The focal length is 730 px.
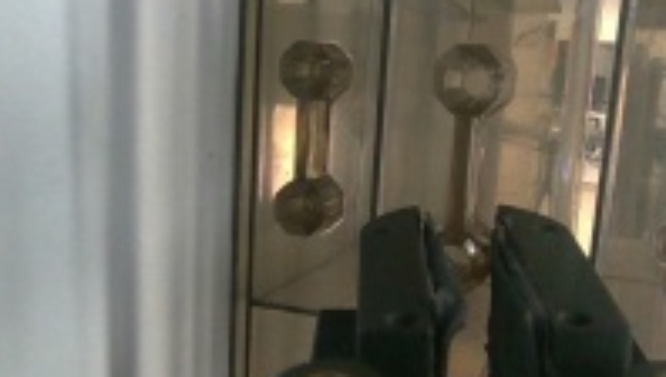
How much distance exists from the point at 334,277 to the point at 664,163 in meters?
0.06

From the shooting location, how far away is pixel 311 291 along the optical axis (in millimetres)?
141

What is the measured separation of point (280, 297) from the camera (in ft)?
0.48

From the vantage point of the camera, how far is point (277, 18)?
0.12 metres

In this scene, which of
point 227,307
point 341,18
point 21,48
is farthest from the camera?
point 227,307

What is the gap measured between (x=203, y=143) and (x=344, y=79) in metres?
0.03

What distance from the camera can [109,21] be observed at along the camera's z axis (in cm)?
11.2

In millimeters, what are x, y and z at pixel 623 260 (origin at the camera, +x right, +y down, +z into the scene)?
(46, 11, 111)

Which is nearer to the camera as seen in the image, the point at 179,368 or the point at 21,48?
the point at 21,48

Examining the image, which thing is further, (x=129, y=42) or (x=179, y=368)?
(x=179, y=368)

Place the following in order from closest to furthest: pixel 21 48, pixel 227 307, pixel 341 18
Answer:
pixel 21 48 → pixel 341 18 → pixel 227 307

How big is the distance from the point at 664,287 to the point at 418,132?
45 millimetres

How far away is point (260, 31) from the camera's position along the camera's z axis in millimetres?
126

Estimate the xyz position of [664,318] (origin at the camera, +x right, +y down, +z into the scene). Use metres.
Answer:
(0.052, 0.020, 0.109)

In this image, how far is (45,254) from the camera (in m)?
0.10

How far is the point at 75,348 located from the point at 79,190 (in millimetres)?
24

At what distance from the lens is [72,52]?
0.11 m

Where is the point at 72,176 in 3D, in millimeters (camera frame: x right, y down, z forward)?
(-37, -2, 109)

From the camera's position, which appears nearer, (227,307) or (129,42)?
(129,42)

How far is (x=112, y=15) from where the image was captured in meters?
0.11

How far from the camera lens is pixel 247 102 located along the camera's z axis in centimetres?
13.9
